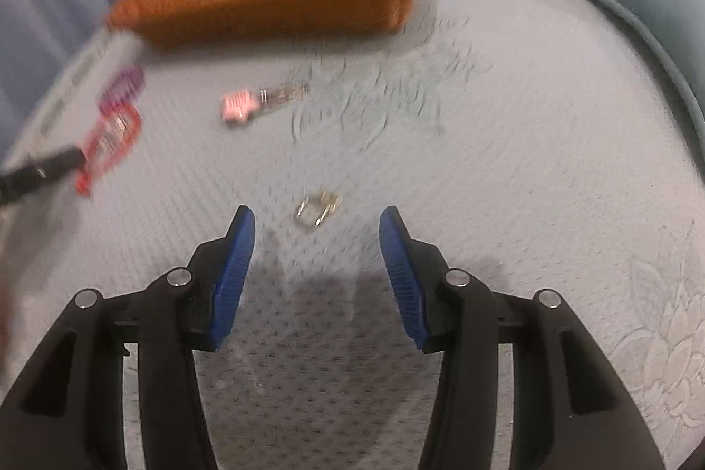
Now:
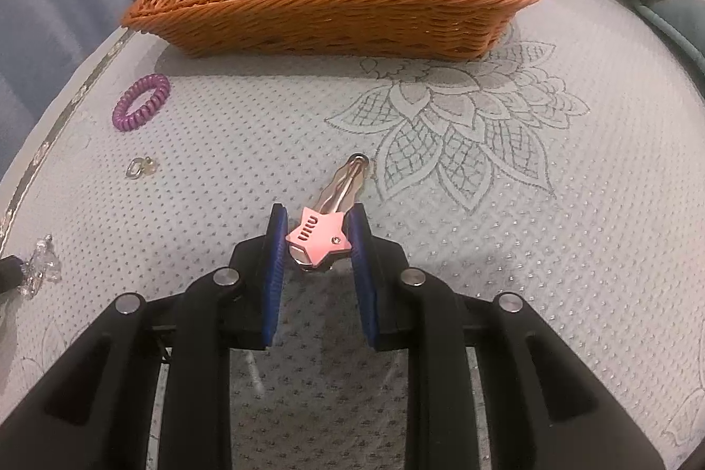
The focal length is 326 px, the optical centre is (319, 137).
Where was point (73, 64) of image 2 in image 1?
[61, 66]
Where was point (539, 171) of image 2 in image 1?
[430, 116]
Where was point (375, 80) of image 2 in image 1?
[302, 56]
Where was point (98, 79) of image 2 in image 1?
[84, 77]
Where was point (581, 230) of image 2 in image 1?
[469, 162]
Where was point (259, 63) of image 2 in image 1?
[215, 52]
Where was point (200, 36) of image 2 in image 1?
[167, 32]
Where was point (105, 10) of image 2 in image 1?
[87, 17]
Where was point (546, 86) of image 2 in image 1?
[451, 49]
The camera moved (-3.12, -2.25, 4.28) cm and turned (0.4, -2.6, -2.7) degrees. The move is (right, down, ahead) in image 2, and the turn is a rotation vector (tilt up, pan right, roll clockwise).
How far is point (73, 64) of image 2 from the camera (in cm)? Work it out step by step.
In image 1: (61, 66)
Lens distortion: too large to triangulate
Depth by eye ≈ 45.0 cm
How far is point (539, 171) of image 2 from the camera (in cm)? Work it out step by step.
In image 1: (430, 116)
Lens distortion: too large to triangulate
Depth by eye ≈ 12.1 cm
